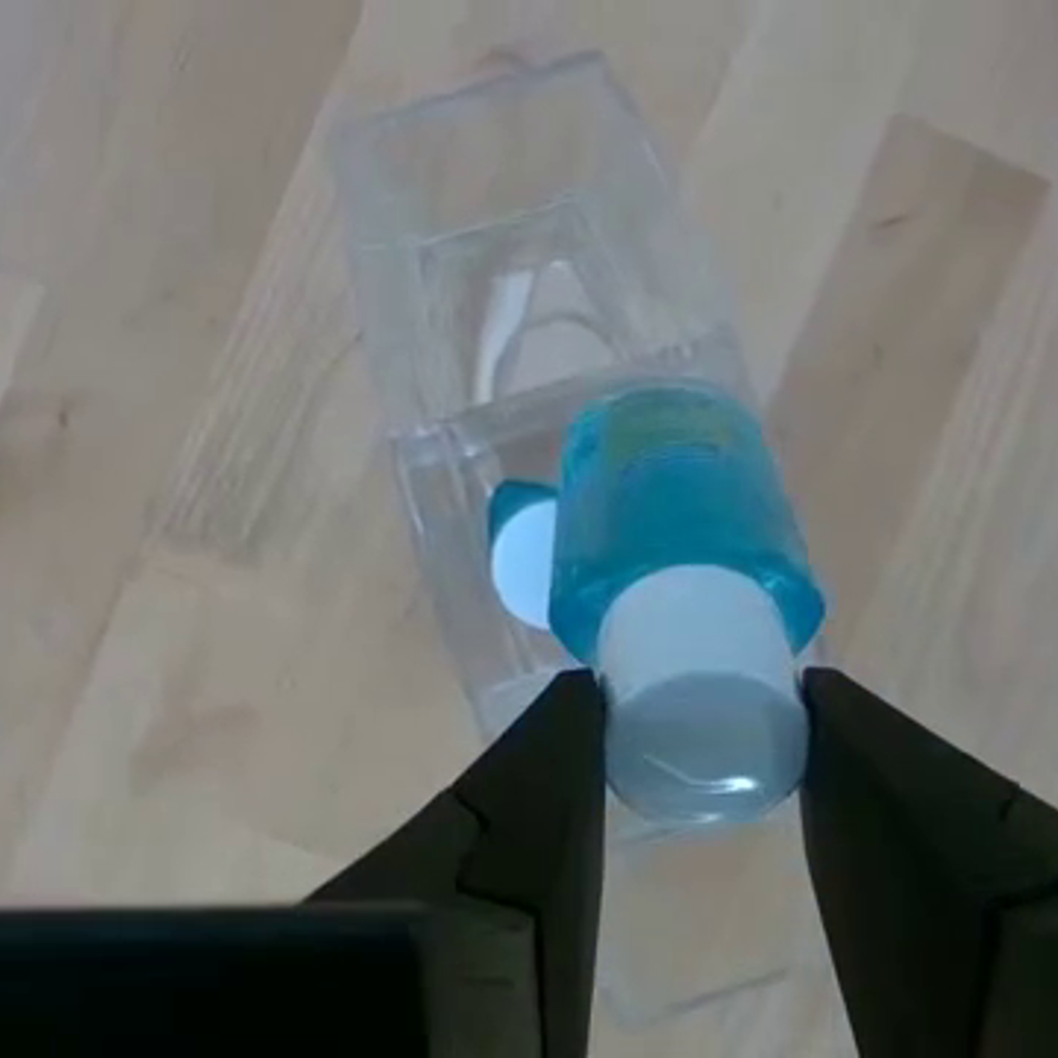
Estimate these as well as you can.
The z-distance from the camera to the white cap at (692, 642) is 9.7cm.
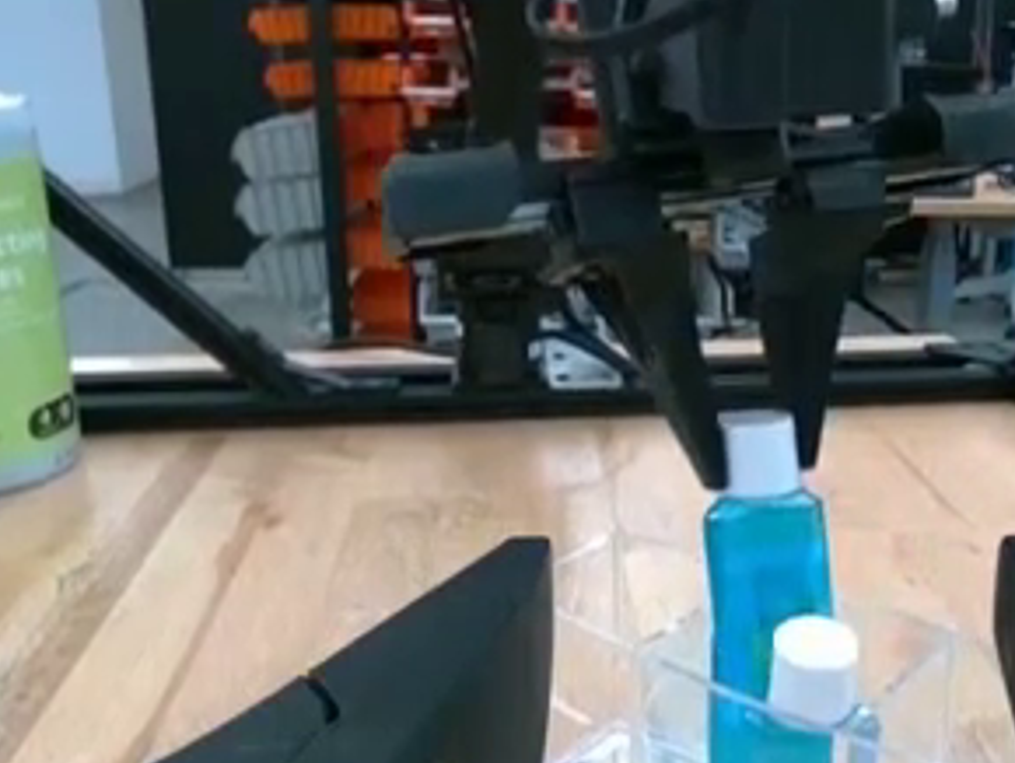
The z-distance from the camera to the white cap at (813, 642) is 30.5cm.
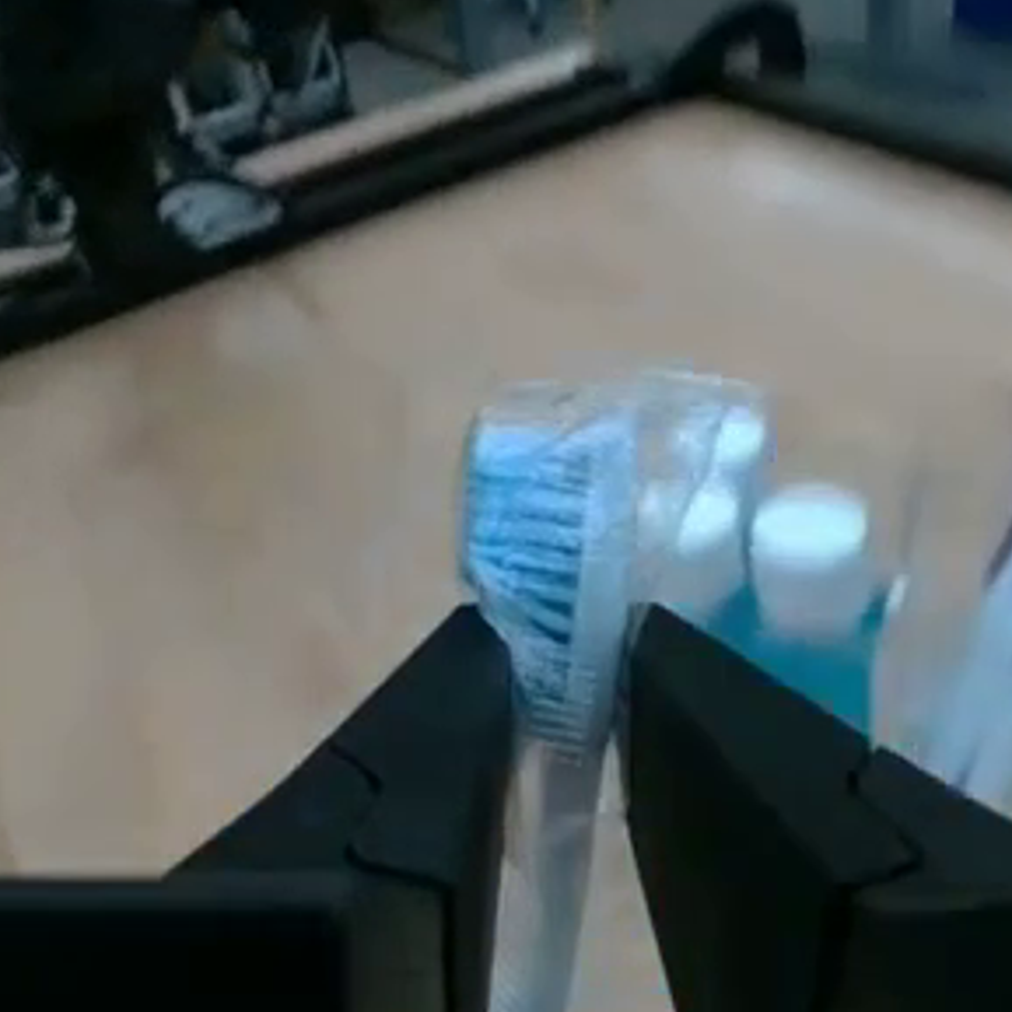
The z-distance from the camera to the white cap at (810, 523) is 22.9cm.
